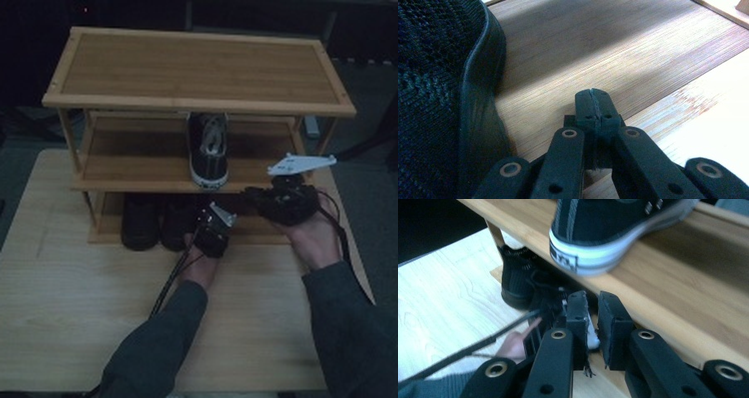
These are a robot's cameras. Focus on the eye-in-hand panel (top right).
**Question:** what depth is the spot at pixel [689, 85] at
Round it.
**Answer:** ~5 in

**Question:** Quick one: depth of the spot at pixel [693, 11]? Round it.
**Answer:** ~6 in

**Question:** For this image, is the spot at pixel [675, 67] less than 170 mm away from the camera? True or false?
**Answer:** True

